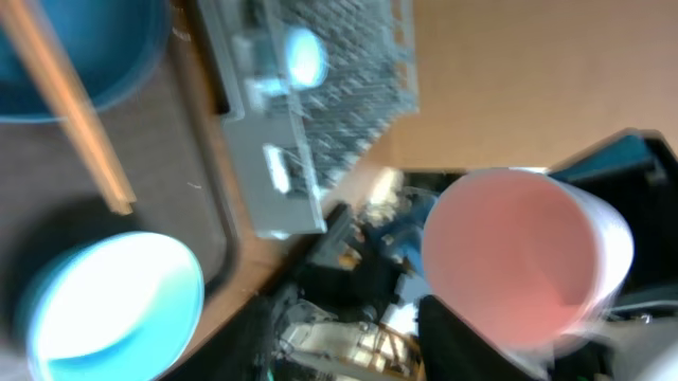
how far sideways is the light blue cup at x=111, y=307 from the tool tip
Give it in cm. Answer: 18.7 cm left
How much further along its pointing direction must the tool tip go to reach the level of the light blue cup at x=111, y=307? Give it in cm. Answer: Around 13.7 cm
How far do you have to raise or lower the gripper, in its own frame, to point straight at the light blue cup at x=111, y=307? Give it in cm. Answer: 13.6 cm down
